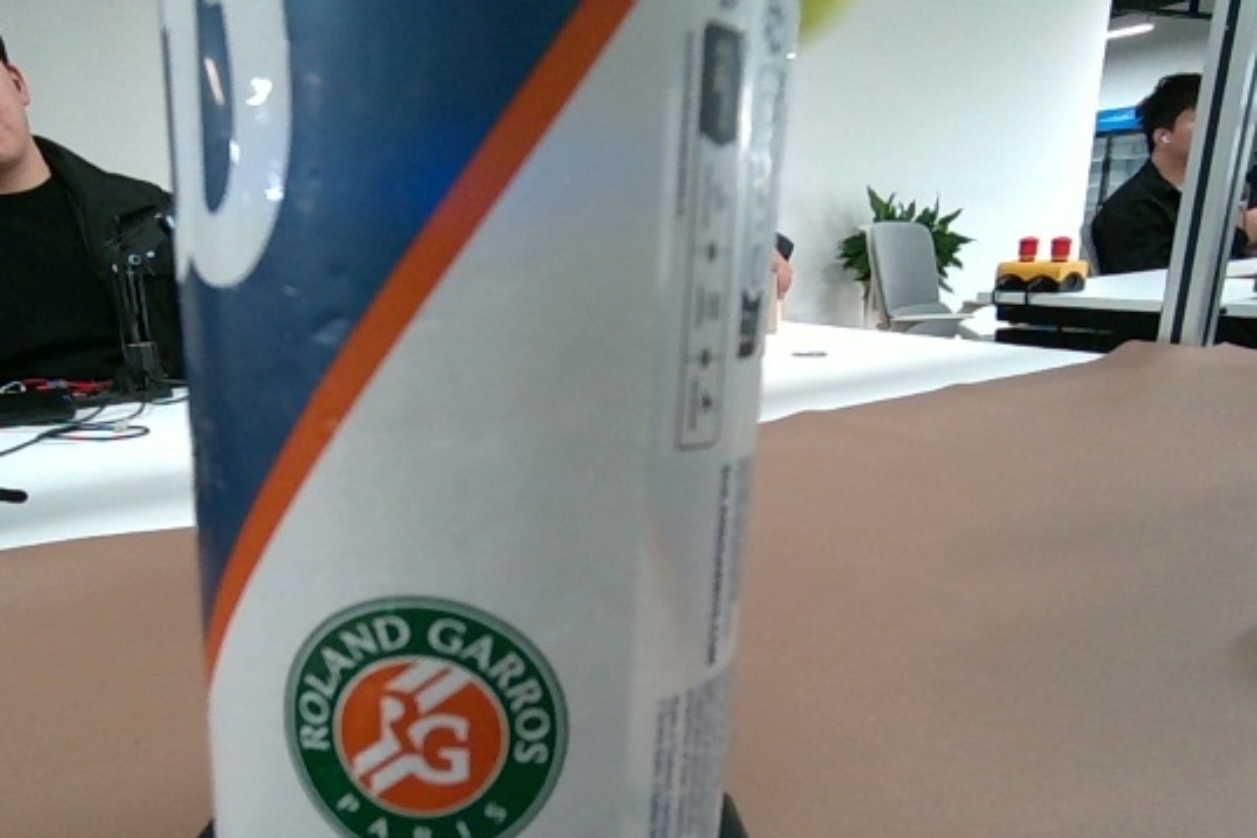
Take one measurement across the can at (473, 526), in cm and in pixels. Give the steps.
Actual size ≈ 5.8 cm
Edge pixels: (197, 526), (745, 526)
Size in the image = 745 - 197 = 548 px
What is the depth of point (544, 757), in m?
0.093
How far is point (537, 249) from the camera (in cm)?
7.8
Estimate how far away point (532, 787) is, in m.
0.094
